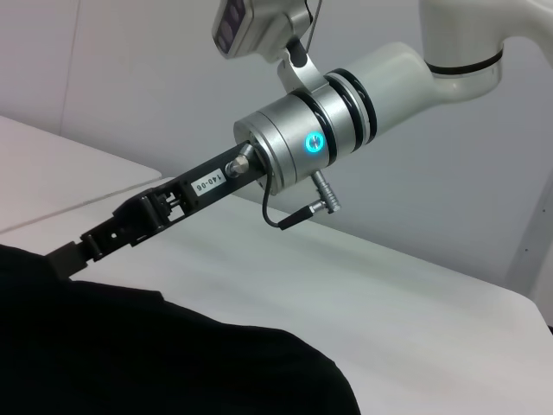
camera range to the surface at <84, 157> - 81.9 centimetres.
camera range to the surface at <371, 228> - 82.5 centimetres.
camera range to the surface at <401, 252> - 81.8 centimetres.
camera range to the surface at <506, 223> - 77.9 centimetres.
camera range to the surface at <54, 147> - 82.8 centimetres.
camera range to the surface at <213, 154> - 86.8 centimetres.
